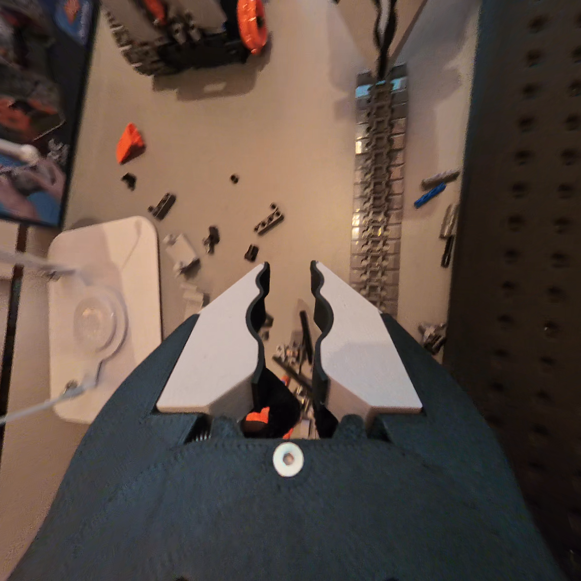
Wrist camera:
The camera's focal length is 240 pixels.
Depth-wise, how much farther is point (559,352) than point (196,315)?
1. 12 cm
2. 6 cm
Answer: 2.
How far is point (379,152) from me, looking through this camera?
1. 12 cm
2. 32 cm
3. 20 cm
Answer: 3.
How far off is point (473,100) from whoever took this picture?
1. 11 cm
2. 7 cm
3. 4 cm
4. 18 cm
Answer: 4.
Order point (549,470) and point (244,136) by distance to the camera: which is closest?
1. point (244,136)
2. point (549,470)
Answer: 2.
